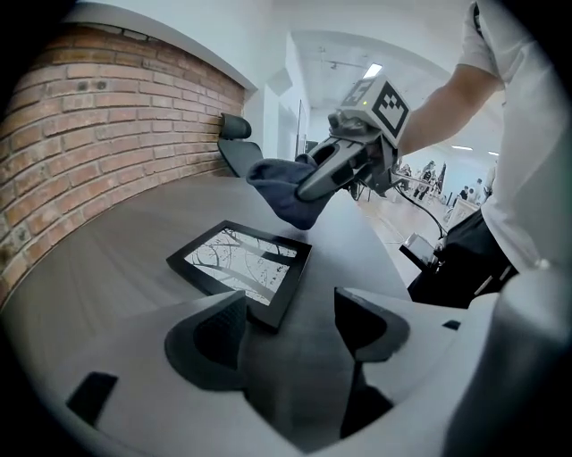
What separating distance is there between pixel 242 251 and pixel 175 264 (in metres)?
0.084

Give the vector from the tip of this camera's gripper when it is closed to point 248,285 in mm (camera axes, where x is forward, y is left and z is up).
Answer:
(13, 47, -5)

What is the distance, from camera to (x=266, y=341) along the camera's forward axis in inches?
3.38

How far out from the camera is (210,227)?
0.712 feet

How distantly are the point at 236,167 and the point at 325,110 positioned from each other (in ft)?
15.376

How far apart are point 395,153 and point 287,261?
193mm

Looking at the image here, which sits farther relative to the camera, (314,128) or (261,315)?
(314,128)

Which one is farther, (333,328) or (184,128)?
(184,128)

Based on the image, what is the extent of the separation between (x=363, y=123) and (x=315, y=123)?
458.9 centimetres

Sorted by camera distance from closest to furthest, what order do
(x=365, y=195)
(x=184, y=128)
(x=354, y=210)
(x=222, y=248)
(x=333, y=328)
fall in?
(x=333, y=328)
(x=222, y=248)
(x=354, y=210)
(x=184, y=128)
(x=365, y=195)

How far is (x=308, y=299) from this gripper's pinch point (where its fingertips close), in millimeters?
26

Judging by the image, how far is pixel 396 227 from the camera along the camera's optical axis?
200.0 cm

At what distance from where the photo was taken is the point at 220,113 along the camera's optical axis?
2.315ft

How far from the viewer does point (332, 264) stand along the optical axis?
0.544ft

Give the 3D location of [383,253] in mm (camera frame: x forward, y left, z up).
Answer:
(189, -154, -44)

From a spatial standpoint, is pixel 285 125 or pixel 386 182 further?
pixel 285 125

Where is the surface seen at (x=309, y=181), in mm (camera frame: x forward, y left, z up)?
(162, -27, 55)

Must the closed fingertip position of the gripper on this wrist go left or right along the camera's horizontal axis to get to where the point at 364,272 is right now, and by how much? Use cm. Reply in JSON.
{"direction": "right", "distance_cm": 8.9}

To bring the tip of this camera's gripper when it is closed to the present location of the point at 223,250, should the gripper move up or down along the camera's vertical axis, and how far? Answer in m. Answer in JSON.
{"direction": "up", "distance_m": 0.022}

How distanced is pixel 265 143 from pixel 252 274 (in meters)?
1.273

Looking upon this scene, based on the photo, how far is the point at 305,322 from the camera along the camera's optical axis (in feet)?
0.334

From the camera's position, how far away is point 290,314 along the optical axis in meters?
0.108

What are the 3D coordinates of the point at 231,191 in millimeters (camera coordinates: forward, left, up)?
(395, 175, 107)

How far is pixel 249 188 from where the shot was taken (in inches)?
16.88

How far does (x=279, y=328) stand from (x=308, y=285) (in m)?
0.056

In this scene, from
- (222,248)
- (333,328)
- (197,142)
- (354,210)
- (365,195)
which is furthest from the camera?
(365,195)

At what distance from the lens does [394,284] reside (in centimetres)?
13.7
